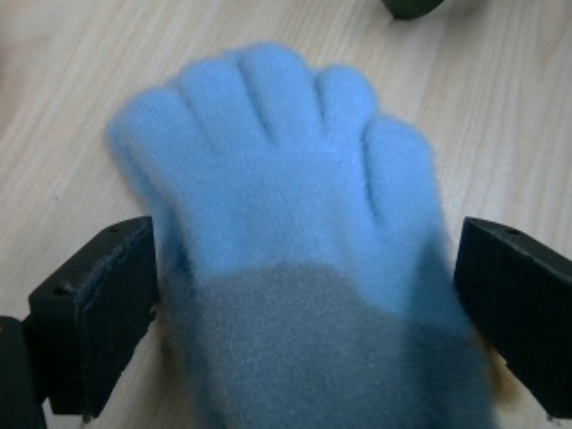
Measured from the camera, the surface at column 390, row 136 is 10.8 centimeters away.
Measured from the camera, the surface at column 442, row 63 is 14.6 centimeters away.
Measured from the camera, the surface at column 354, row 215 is 9.5 centimeters away.
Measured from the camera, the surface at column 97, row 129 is 12.1 centimeters away.
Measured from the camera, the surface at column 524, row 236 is 8.3 centimeters away.
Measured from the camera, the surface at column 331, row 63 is 14.0 centimeters away.
